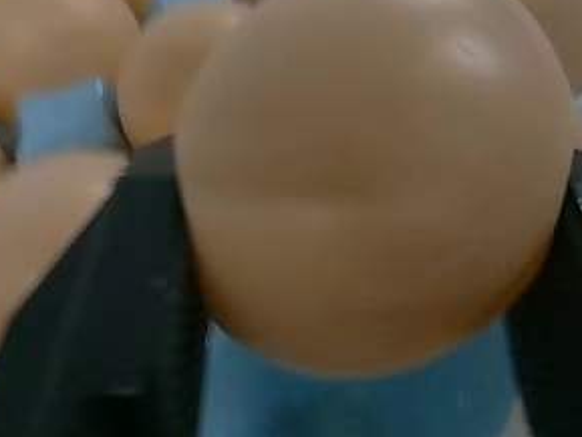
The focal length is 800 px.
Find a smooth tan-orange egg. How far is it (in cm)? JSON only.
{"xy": [373, 141], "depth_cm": 6.9}
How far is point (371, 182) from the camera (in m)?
0.069
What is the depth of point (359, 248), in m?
0.069
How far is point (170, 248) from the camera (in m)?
0.069
